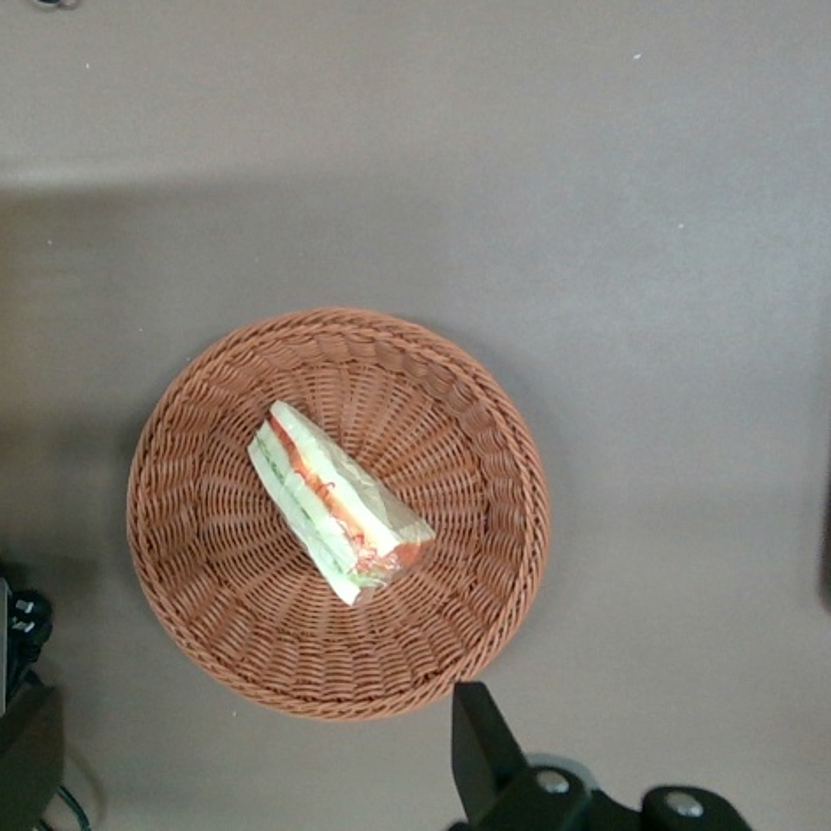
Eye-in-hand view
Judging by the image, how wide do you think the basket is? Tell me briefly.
Looks like 293 mm.
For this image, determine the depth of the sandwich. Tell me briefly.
Around 423 mm.
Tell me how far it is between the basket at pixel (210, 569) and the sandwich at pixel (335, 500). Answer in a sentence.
The distance is about 160 mm.
